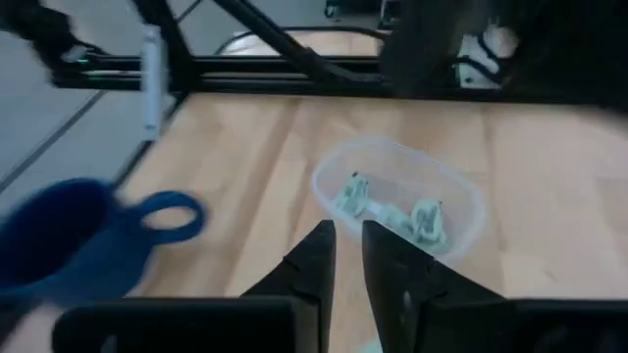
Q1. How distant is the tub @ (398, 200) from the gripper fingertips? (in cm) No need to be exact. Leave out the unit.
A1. 22

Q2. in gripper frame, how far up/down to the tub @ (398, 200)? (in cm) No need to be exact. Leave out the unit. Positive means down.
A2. 8

